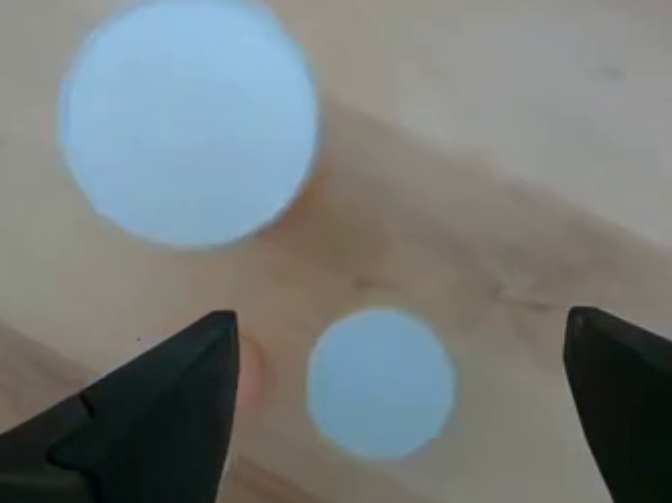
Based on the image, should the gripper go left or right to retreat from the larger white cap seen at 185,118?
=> Right.
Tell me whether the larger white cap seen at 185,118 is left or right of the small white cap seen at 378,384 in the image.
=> Left.
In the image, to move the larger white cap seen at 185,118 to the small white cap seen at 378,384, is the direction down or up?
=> Down.
